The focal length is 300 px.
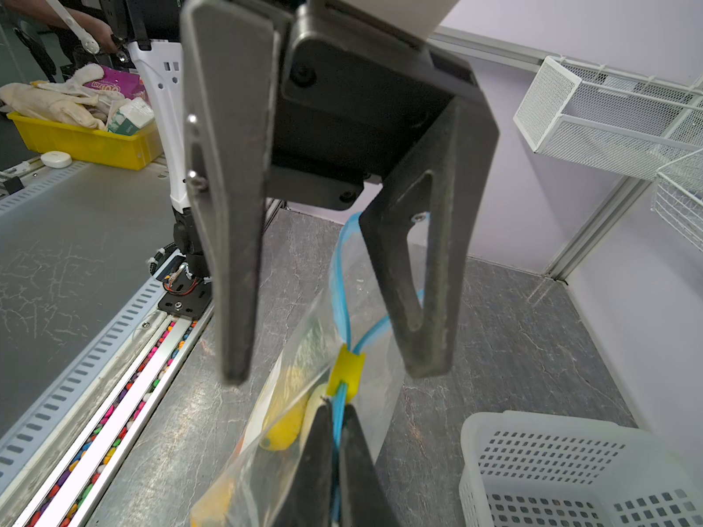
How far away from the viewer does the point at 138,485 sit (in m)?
0.32

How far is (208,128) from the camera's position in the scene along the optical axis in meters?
0.07

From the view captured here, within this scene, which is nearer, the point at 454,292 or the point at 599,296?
the point at 454,292

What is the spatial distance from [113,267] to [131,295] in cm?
7.8

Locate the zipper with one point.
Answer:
[333, 278]

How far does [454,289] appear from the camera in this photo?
9.1 centimetres

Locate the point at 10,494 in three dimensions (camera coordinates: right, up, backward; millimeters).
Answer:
(-351, -222, -290)

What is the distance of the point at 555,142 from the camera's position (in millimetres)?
471

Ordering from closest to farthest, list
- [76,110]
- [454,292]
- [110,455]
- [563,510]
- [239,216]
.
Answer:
[239,216] < [454,292] < [110,455] < [563,510] < [76,110]

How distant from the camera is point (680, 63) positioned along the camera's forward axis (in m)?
0.52

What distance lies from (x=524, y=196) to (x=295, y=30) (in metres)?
0.74

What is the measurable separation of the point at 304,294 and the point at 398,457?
0.924ft

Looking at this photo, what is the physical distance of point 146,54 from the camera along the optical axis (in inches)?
12.18

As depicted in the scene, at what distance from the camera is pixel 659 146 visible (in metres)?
0.46

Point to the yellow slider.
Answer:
(348, 369)

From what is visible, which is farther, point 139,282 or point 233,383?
point 139,282

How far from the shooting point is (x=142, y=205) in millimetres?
623

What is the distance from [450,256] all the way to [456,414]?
44.0 centimetres

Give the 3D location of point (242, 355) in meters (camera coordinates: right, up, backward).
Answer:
(-0.026, -0.021, -0.071)
